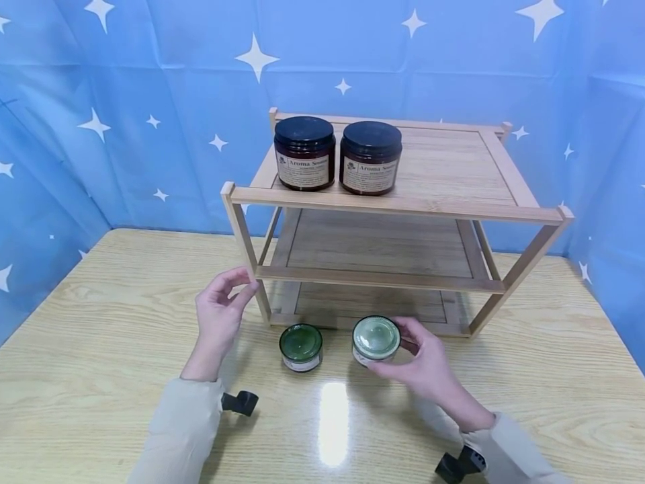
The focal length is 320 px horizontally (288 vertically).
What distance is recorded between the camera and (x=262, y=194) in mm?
319

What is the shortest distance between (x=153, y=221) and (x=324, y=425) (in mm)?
560

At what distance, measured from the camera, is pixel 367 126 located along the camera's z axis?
0.310 m

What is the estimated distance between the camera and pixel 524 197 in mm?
321

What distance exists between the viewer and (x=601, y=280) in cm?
53.8

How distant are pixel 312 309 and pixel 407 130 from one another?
345 millimetres

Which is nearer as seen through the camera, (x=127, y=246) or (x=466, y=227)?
(x=466, y=227)

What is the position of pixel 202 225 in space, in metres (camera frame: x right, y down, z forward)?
(-0.256, -0.039, 0.707)

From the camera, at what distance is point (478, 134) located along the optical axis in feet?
1.403

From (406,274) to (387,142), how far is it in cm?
20.9

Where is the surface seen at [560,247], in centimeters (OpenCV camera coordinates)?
(49.2, 1.4, 61.8)

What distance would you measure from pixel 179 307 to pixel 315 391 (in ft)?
0.937

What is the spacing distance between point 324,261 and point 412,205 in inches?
6.85

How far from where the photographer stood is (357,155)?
0.302 meters

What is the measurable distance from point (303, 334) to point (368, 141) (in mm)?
306

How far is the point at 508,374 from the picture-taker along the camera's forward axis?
0.461m

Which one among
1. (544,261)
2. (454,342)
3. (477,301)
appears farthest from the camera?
(544,261)

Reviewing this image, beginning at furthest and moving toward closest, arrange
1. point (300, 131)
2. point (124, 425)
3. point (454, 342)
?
point (454, 342)
point (124, 425)
point (300, 131)

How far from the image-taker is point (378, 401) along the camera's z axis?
0.438m

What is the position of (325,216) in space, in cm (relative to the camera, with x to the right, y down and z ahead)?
(0.5, -4.5, 50.8)

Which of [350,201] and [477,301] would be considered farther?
[477,301]

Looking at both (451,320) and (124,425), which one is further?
(451,320)

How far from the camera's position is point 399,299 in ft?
1.856
